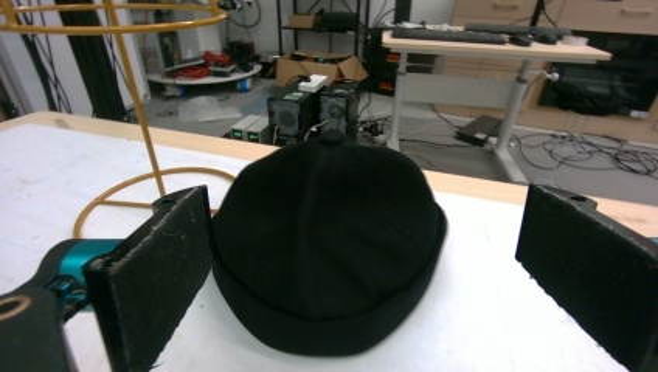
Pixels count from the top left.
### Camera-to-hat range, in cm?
~22.4 centimetres

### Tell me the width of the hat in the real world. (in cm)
~17.1 centimetres

